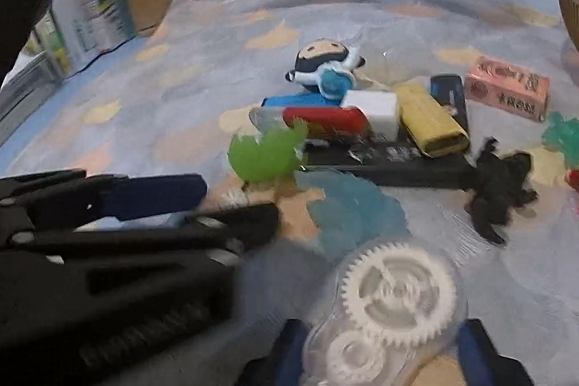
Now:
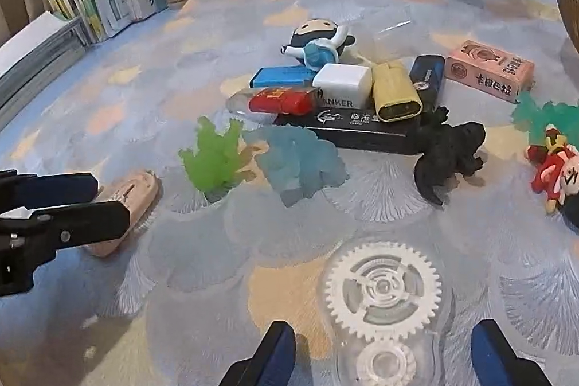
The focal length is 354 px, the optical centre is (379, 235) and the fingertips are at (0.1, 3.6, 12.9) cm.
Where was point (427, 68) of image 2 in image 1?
[448, 90]
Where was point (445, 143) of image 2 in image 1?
[499, 178]
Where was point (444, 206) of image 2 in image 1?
[506, 245]
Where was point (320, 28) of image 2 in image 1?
[329, 50]
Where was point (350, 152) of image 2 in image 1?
[393, 192]
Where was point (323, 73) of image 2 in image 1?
[348, 104]
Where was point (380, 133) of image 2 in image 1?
[426, 170]
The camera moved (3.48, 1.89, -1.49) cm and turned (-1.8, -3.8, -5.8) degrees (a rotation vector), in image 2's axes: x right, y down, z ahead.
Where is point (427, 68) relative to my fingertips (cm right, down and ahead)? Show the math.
In image 1: (448, 90)
Lens distortion: significant, but it mostly cancels in the depth
With the camera's turn undone = (448, 90) rotated by (1.8, 3.8, 5.8) degrees = (489, 83)
Disparity in x = 489 - 427 = 62 px
Pixels from centre = 489 - 379 = 110 px
Depth = (focal length * move right - pixels from centre * move ahead) / disparity = (354 * 3.48 - 110 * (-1.49)) / 62 = (1231.92 - (-163.9)) / 62 = 1395.82 / 62 = 22.5 cm
Right of the camera ~ 3.3 cm
Down from the camera ~ -11.6 cm
From the fingertips = (right, down, depth) - fingertips = (3.3, -11.6, 22.5) - (0.1, 3.6, 12.9) = (3.2, -15.2, 9.6) cm
If I closed now, would that point be between the fingertips? no
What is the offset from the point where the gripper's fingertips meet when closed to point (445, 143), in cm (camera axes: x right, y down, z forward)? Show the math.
In image 1: (499, 178)
Lens distortion: small
With the camera's turn undone = (499, 178) rotated by (1.8, 3.8, 5.8) degrees = (532, 179)
Disparity in x = 532 - 445 = 87 px
Pixels from centre = 532 - 379 = 153 px
Depth = (focal length * move right - pixels from centre * move ahead) / disparity = (354 * 3.48 - 153 * (-1.49)) / 87 = (1231.92 - (-227.97)) / 87 = 1459.89 / 87 = 16.8 cm
Right of the camera ~ 3.2 cm
Down from the camera ~ -4.5 cm
From the fingertips = (right, down, depth) - fingertips = (3.2, -4.5, 16.8) - (0.1, 3.6, 12.9) = (3.1, -8.1, 3.9) cm
If I closed now, would that point be between the fingertips? no
